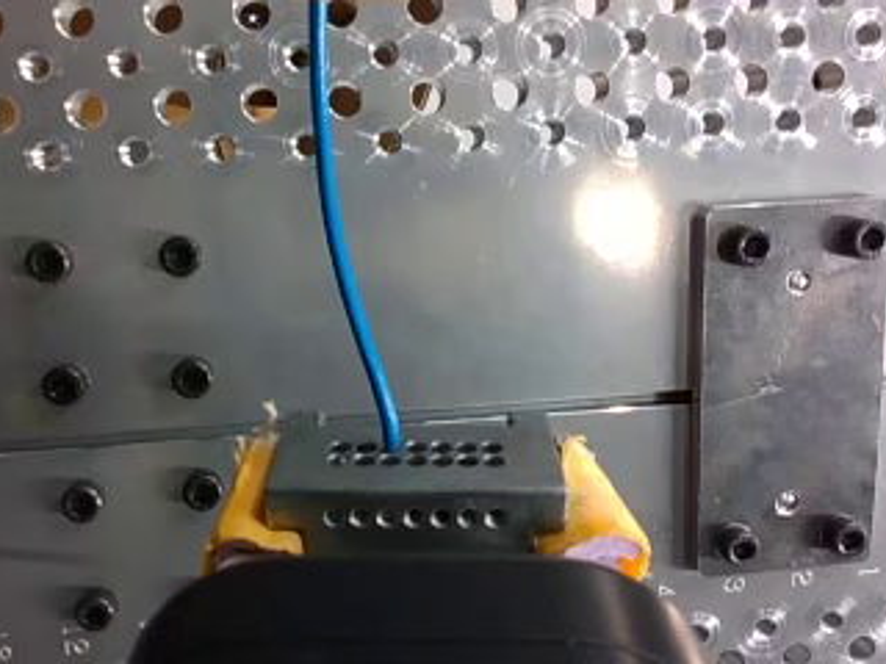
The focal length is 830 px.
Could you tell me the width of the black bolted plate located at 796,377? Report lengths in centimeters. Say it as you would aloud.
Five centimetres
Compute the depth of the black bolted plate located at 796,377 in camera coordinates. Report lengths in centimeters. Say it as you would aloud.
Twenty-two centimetres
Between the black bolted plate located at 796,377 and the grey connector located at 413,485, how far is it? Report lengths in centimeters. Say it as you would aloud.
Fifteen centimetres
